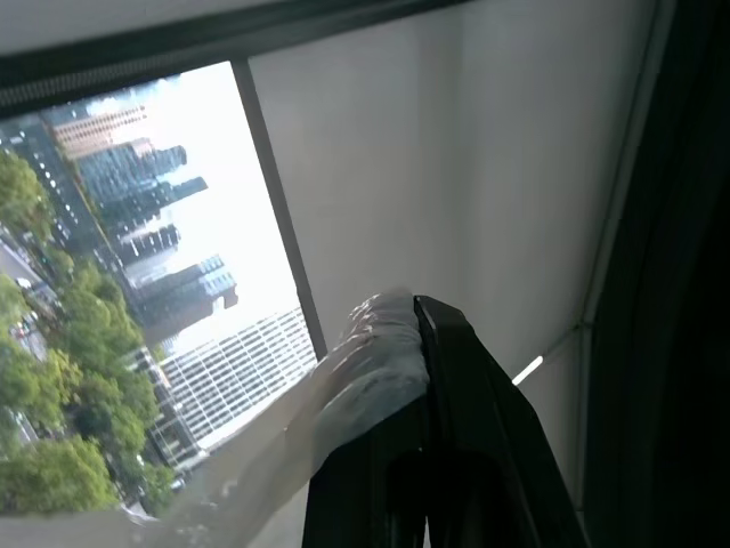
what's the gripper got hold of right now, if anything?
it's touching some thin, see-through crinkly plastic.

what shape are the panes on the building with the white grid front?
roughly rectangular

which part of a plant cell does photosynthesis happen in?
the chloroplasts

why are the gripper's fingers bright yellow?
they aren't yellow, the gripper's fingers are black.

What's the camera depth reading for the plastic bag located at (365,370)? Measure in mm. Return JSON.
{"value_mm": 75}

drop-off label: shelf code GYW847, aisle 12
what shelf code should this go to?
it should go to shelf code GYW847.

